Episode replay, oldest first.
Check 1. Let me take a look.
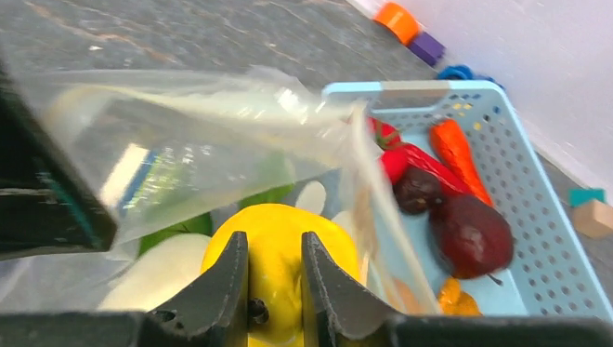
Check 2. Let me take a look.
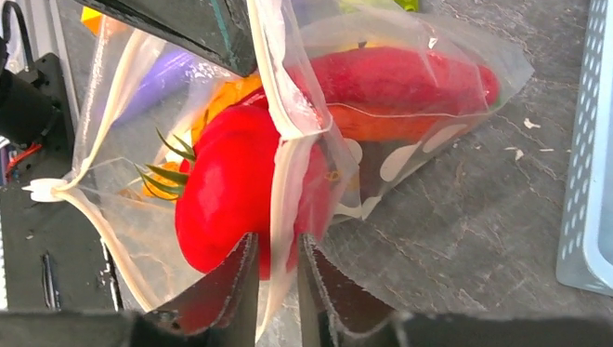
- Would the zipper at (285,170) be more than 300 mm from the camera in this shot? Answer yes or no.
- no
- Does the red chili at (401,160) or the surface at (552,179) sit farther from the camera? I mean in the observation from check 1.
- the surface at (552,179)
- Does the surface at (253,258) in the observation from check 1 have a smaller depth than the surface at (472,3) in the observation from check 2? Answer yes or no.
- yes
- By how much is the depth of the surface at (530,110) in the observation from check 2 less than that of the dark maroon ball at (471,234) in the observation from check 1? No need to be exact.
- 67 mm
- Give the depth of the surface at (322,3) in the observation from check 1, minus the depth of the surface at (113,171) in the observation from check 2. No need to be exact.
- 181 mm
